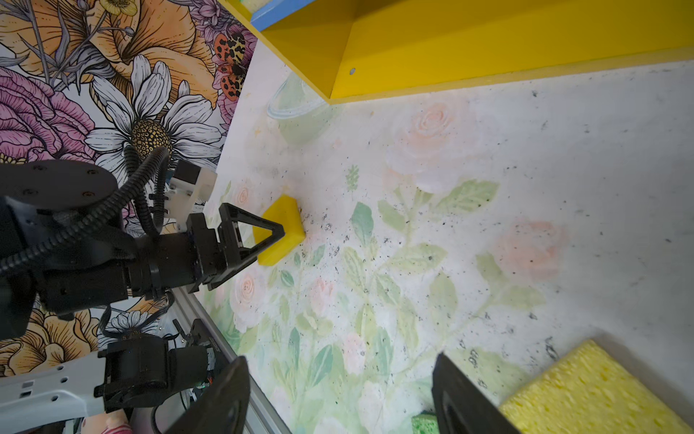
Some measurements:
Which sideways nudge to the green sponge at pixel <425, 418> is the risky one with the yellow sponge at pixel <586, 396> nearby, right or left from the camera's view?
right
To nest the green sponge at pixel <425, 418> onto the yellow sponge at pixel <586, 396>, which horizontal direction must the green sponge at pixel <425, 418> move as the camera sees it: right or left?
right
